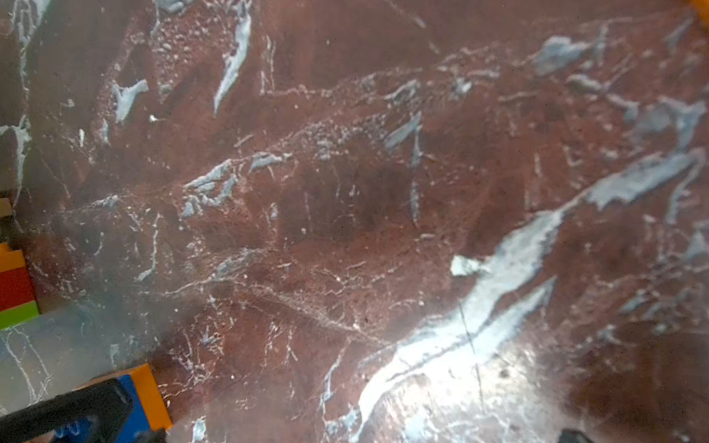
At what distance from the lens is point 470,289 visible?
11.3cm

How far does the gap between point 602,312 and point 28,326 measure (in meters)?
0.311

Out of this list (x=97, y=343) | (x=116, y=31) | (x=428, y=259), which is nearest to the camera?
(x=428, y=259)

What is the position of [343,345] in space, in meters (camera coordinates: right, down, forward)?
(-0.004, 0.040, 0.138)

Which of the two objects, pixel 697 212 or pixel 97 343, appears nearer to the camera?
pixel 697 212

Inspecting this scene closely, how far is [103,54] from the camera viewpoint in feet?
0.555

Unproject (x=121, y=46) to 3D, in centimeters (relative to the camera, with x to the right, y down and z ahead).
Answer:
(-9.5, -6.6, 16.3)

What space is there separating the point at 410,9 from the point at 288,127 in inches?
1.99

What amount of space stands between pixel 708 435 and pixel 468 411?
0.057m

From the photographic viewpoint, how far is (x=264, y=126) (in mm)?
137

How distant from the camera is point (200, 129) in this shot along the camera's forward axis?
0.151 m

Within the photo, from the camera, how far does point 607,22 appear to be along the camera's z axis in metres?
0.087

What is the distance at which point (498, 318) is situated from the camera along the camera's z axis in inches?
4.36

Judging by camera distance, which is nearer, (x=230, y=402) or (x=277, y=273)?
(x=277, y=273)

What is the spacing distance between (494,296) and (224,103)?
0.109 meters

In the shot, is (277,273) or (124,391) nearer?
(277,273)

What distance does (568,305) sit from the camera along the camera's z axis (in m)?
0.102

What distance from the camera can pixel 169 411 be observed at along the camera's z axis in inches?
7.74

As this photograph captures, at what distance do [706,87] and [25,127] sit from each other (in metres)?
0.277

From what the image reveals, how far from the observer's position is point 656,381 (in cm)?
9.6

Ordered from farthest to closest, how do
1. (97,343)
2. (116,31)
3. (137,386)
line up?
(97,343) > (137,386) > (116,31)

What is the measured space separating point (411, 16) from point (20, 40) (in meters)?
0.202

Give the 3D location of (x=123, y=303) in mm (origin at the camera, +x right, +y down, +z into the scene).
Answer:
(-113, 38, 197)
